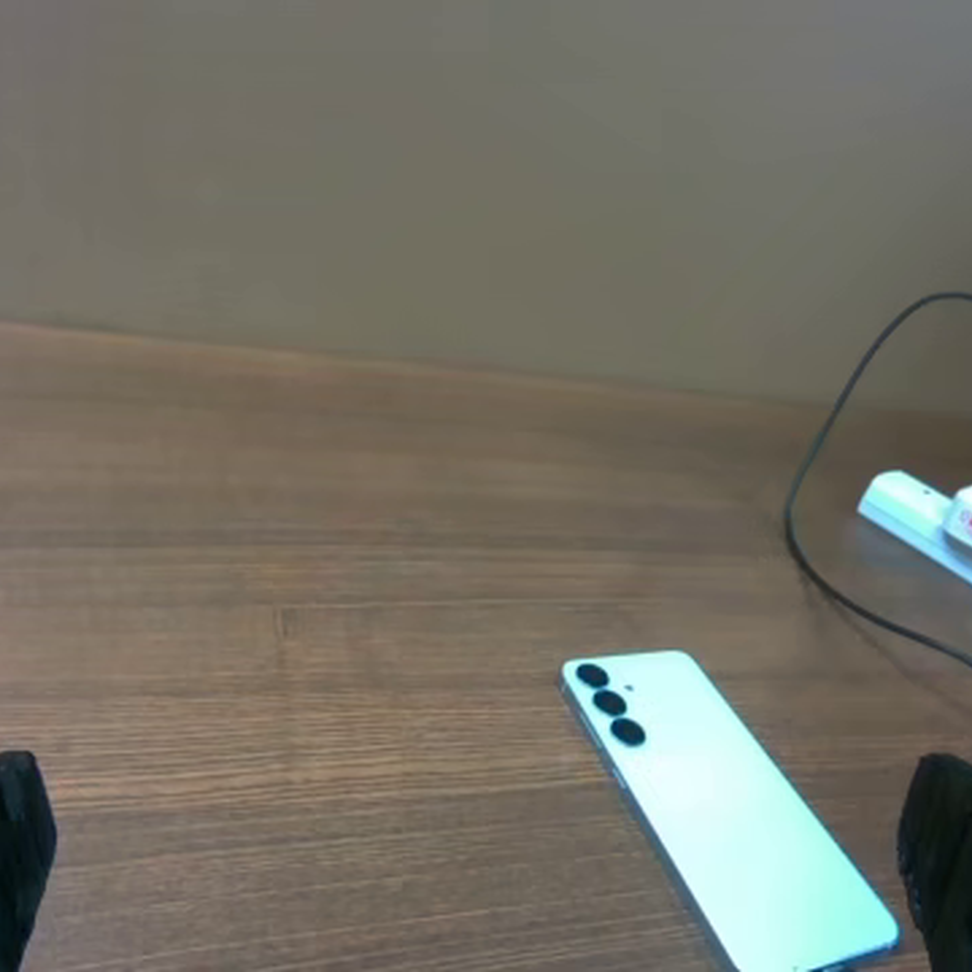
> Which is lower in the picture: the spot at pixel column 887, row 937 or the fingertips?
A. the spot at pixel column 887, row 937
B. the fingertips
A
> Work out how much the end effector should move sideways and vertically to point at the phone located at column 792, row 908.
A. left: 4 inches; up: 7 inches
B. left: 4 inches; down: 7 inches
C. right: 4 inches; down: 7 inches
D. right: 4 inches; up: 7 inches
C
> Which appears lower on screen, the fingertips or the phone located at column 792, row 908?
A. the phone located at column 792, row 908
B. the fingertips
A
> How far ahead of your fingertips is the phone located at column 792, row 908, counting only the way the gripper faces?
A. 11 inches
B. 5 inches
B
